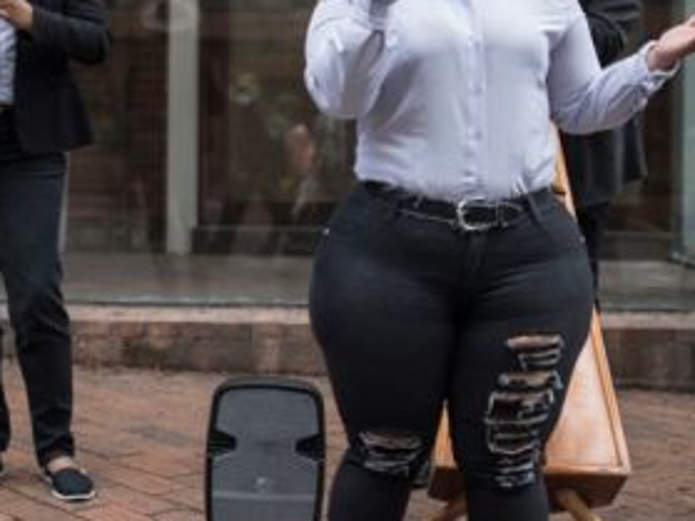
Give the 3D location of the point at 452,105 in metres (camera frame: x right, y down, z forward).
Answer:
(0.21, -0.31, 3.00)

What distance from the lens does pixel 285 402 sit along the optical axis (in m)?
4.21

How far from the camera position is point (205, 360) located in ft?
23.9

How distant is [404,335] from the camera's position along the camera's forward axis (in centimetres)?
300

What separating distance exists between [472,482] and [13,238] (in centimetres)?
203

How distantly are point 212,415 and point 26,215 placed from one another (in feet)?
3.16

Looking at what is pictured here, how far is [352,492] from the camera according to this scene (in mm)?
3137

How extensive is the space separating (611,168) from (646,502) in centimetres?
115

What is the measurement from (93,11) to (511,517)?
7.93 ft

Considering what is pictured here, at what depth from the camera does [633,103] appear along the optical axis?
3.23m

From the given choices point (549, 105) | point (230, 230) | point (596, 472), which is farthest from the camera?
point (230, 230)

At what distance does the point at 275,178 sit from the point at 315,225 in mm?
375

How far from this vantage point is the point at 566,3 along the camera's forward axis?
3.23 m

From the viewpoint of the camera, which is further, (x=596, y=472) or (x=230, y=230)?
(x=230, y=230)

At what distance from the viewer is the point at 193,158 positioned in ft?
27.0

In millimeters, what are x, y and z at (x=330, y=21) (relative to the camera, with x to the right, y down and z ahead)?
(-36, -479, 2971)

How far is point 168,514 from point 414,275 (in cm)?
185

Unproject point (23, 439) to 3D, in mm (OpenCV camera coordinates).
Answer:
(-1195, 659, 5489)

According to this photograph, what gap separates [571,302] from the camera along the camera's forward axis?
3.09 metres

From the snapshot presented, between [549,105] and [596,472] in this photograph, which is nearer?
[549,105]

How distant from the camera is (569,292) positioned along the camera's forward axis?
309cm

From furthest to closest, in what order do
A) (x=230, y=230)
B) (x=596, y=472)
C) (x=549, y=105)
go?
(x=230, y=230) > (x=596, y=472) > (x=549, y=105)
